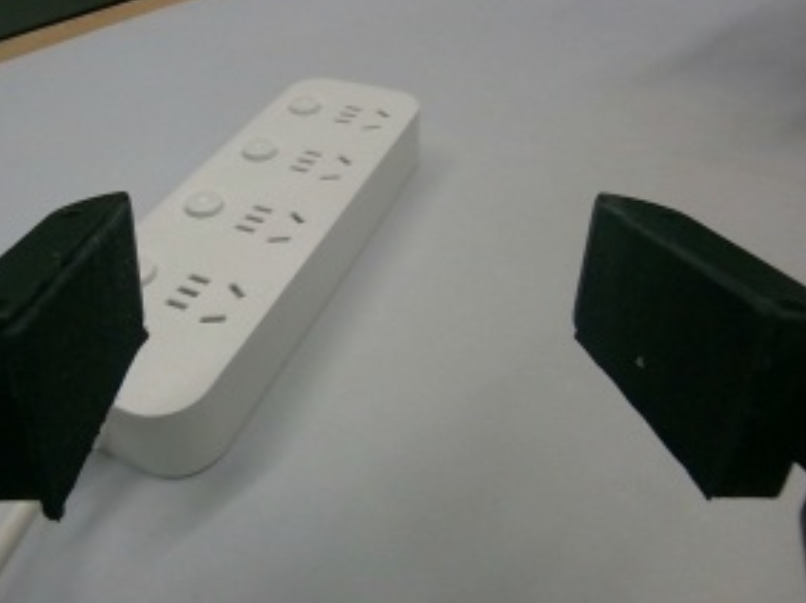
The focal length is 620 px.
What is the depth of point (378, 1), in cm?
49.2
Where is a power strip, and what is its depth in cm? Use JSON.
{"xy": [252, 238], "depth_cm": 22.5}
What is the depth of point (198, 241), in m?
0.225
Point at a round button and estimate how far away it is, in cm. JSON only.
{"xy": [204, 204], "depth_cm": 23.9}
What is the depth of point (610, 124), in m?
0.328
